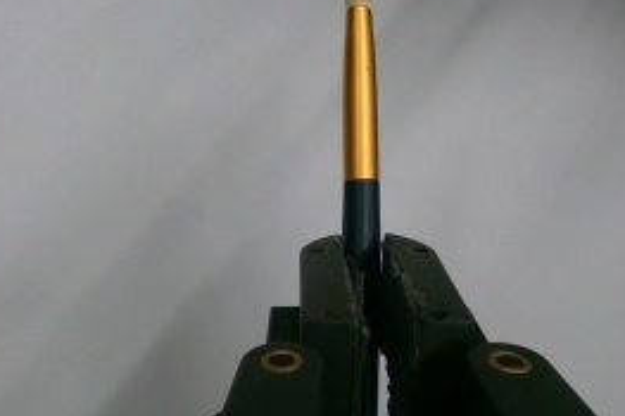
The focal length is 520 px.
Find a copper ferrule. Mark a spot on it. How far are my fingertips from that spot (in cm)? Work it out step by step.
Where the fingertips would meet: at (362, 281), depth ≈ 11.4 cm
Copper ferrule: at (357, 67), depth ≈ 8.9 cm
Forward = object depth − fingertip depth = 8.9 − 11.4 = -2.5 cm
Right of the fingertips ≈ -0.3 cm
Down from the fingertips ≈ -3.8 cm
Total distance = √(forward² + right² + down²) = √((-2.5)² + (-0.3)² + (-3.8)²) = 4.6 cm
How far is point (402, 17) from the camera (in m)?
0.239
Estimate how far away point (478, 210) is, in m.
0.204
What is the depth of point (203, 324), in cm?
17.2
